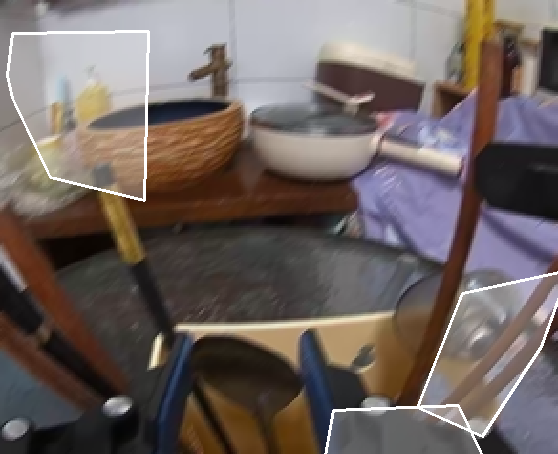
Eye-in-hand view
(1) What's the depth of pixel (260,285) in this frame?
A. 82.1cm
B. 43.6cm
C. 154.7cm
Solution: B
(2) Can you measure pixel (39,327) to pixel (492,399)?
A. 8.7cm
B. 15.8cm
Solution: B
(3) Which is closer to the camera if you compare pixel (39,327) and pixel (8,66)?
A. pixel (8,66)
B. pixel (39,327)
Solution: B
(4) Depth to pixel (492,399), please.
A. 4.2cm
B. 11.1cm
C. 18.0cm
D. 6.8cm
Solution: B
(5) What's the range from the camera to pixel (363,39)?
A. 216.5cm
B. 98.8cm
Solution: B
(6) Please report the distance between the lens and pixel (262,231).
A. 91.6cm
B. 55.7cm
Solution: B
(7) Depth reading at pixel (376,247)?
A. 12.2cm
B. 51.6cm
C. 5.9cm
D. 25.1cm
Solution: B
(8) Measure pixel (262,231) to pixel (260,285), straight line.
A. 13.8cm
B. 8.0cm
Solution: A
